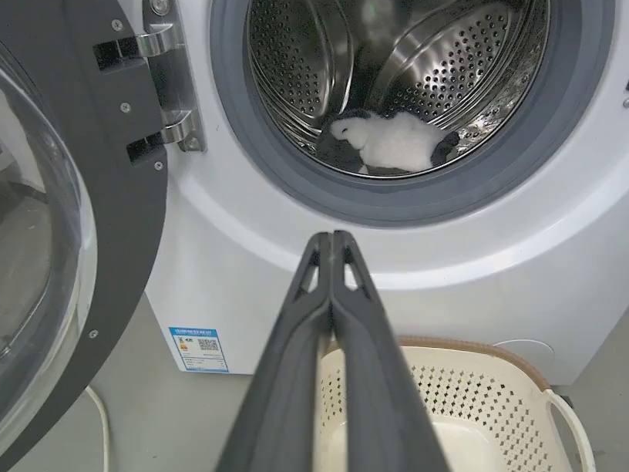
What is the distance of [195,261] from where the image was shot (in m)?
0.451

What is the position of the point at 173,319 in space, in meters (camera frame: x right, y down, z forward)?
(-0.192, 0.113, 0.523)

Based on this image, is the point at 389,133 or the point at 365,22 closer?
the point at 389,133

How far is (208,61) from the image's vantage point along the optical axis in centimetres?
32.8

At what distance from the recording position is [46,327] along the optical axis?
0.855 feet

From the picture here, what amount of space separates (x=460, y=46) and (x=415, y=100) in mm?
120

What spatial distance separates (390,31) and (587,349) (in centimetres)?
57.5

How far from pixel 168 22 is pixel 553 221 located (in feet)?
1.381

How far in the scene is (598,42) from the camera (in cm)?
28.3

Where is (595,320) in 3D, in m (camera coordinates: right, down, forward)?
(0.352, 0.107, 0.462)

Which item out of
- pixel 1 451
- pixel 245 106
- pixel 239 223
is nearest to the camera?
pixel 1 451

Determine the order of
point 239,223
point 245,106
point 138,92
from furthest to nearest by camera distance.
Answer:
point 239,223 > point 245,106 > point 138,92

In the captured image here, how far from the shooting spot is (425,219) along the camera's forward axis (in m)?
0.412

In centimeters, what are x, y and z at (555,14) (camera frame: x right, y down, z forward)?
(20.6, -19.0, 29.9)

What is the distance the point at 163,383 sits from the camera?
0.620 meters

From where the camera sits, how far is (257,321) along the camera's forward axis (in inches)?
20.15

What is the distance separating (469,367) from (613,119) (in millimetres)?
337

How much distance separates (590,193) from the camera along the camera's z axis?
367 millimetres

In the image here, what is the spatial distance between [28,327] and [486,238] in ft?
1.406

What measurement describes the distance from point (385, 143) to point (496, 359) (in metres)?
0.320

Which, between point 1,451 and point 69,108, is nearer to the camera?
point 1,451

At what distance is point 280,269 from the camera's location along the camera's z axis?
450 mm

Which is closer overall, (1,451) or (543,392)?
(1,451)
